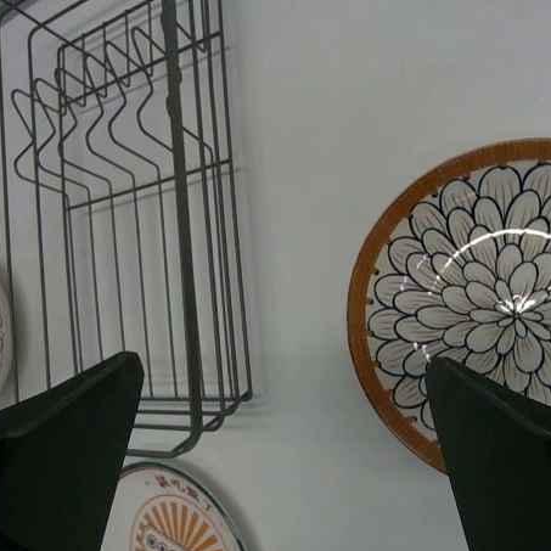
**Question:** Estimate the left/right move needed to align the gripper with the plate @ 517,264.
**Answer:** right 14.7 cm

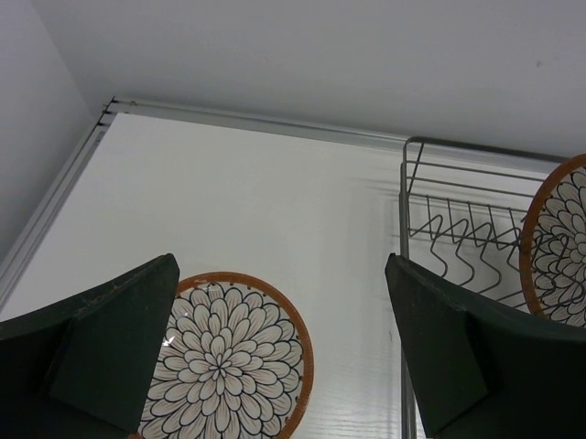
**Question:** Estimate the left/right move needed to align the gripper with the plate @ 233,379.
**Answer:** left 6.2 cm

